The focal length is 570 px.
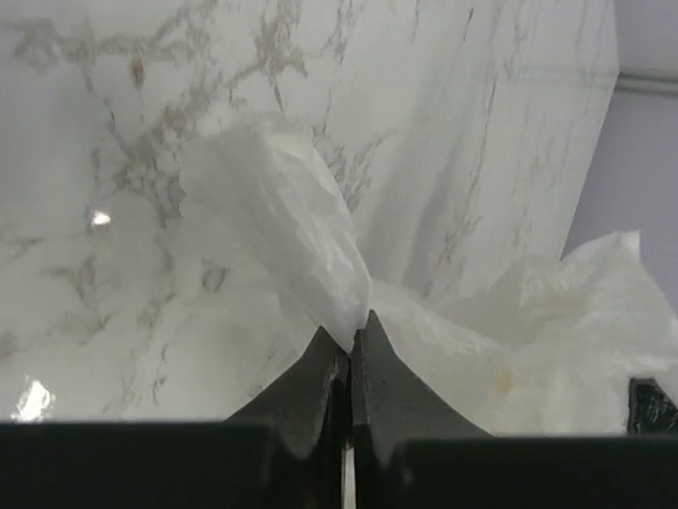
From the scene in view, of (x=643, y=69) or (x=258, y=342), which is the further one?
(x=643, y=69)

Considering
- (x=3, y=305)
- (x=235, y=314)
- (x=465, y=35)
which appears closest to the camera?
(x=3, y=305)

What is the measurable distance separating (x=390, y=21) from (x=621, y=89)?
0.725 meters

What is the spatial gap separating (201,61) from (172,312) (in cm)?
9.1

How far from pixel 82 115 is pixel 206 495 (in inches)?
6.23

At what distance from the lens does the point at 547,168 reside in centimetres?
61.1

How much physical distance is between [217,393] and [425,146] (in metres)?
0.195

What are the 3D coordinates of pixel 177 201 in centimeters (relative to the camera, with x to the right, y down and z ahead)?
(-5.7, -1.8, 20.2)

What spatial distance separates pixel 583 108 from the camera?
689mm

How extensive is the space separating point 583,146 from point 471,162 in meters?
0.397

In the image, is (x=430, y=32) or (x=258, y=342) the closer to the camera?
(x=258, y=342)

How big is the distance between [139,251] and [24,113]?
0.191 ft

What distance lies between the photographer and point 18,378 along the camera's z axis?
170 mm

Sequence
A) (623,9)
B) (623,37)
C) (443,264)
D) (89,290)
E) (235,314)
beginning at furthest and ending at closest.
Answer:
(623,37) > (623,9) > (443,264) > (235,314) > (89,290)

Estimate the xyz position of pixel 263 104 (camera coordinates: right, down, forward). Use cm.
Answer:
(-3.0, -5.9, 22.5)

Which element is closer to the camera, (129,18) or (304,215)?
(304,215)

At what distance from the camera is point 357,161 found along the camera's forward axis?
293mm

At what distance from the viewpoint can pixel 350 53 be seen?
0.264 meters

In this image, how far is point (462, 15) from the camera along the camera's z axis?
0.350m

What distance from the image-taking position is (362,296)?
13.5cm

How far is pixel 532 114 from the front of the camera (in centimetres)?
52.1

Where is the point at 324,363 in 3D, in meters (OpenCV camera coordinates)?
(-0.003, 0.021, 0.108)

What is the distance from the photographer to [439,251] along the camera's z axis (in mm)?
416
